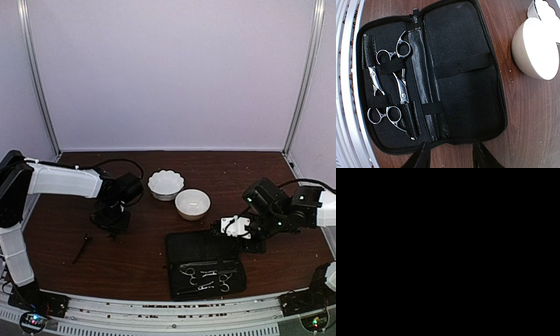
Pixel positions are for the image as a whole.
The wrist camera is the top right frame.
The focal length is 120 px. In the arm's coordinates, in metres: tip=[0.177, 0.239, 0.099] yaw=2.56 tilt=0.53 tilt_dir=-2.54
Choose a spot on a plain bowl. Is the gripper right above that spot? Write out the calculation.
Plain bowl: at (537, 49)
Where the gripper would land: (439, 123)
Gap right in the image ≈ 0.150 m
Gap up in the image ≈ 0.112 m
Image right, in the arm's axes = (cos(yaw), sin(yaw)) = (cos(2.56), sin(2.56)) = (-0.836, 0.549)
Image up, in the arm's axes = (-sin(yaw), cos(yaw)) = (-0.549, -0.836)
Move = gap right × image right + gap up × image up = 0.150 × (-0.836, 0.549) + 0.112 × (-0.549, -0.836) = (-0.187, -0.011) m
Goal = tip + move = (0.177, 0.239) + (-0.187, -0.011) = (-0.010, 0.228) m
Distance to move = √((-0.187)² + (-0.011)²) = 0.187 m
Lined up (within 0.02 m)? 0.187 ≥ 0.02, so no
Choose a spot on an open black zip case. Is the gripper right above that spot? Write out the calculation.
Open black zip case: at (462, 70)
Where the gripper would land: (439, 123)
Gap right in the image ≈ 0.030 m
Gap up in the image ≈ 0.077 m
Image right, in the arm's axes = (cos(yaw), sin(yaw)) = (cos(2.56), sin(2.56)) = (-0.836, 0.549)
Image up, in the arm's axes = (-sin(yaw), cos(yaw)) = (-0.549, -0.836)
Move = gap right × image right + gap up × image up = 0.030 × (-0.836, 0.549) + 0.077 × (-0.549, -0.836) = (-0.067, -0.048) m
Goal = tip + move = (0.177, 0.239) + (-0.067, -0.048) = (0.110, 0.191) m
Distance to move = √((-0.067)² + (-0.048)²) = 0.082 m
Lined up (within 0.02 m)? 0.082 ≥ 0.02, so no
